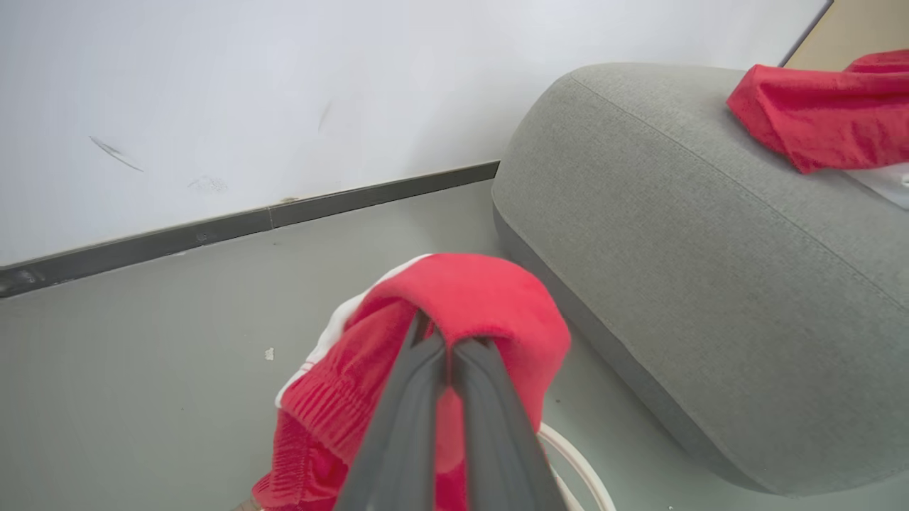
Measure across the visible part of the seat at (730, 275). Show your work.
Physical size: about 30.6 cm
Edge pixels: (633, 392), (816, 173)
Size in the image = sqrt((816 - 633)^2 + (392 - 173)^2) = 285 px
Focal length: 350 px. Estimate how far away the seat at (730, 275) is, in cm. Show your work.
Distance from the camera = focal length * physical size / size in the image = 350 * 30.6 / 285 = 37.6 cm
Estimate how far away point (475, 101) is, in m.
0.63
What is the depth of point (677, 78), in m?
0.42
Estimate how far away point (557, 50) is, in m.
0.65
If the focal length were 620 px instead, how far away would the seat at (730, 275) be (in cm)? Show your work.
Distance from the camera = focal length * physical size / size in the image = 620 * 30.6 / 285 = 66.6 cm
